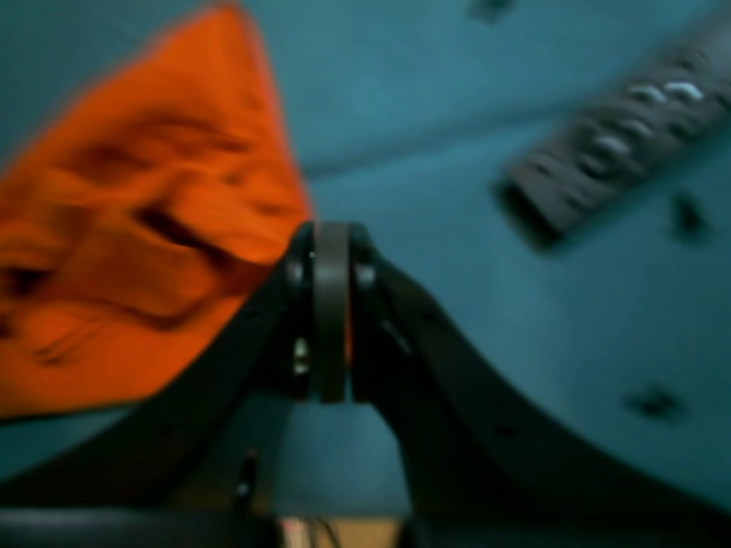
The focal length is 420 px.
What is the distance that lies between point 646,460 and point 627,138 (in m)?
0.132

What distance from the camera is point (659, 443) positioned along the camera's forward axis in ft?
0.572

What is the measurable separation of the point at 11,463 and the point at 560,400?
31.5 centimetres

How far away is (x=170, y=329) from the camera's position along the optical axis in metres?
0.211

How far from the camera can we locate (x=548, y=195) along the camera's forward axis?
0.184 meters

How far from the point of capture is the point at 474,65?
0.207 m

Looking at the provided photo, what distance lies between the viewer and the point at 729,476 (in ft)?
0.552

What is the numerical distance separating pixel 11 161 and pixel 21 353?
130mm

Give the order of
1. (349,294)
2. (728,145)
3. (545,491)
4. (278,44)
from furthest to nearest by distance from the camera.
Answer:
1. (278,44)
2. (728,145)
3. (349,294)
4. (545,491)

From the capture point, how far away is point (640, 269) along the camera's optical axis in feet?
0.603

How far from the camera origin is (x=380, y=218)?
0.208 metres

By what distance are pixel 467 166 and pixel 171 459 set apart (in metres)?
0.185

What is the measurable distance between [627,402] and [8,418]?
1.113ft

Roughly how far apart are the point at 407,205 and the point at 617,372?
116mm

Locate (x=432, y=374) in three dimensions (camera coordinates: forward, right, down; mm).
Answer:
(67, 11, 16)

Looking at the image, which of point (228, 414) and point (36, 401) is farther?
point (36, 401)

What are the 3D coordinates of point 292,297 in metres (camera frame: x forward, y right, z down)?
(0.088, -0.016, 0.005)

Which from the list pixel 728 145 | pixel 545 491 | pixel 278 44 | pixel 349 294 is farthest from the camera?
pixel 278 44

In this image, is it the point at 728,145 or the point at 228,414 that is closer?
the point at 228,414

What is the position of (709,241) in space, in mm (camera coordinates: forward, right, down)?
(180, 142, -13)

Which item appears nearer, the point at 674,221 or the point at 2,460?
the point at 674,221

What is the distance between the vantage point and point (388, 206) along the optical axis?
8.20 inches

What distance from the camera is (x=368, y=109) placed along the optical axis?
21.5cm
